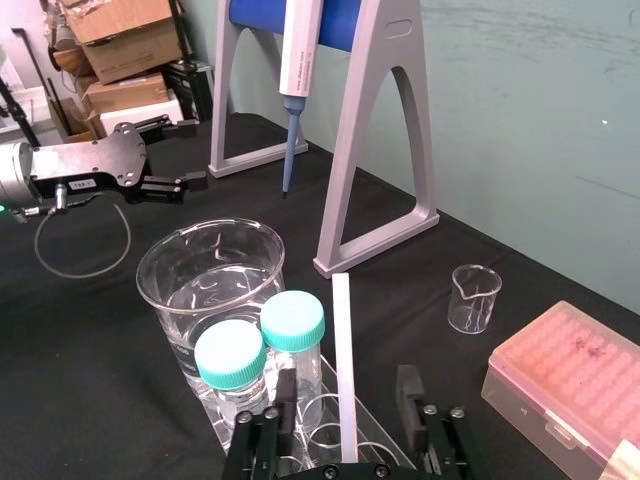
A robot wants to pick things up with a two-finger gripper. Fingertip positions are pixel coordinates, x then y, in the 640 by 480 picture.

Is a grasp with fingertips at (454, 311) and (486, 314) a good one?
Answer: No

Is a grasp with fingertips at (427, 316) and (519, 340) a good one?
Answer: No

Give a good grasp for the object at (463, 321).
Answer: [[436, 294], [506, 313]]

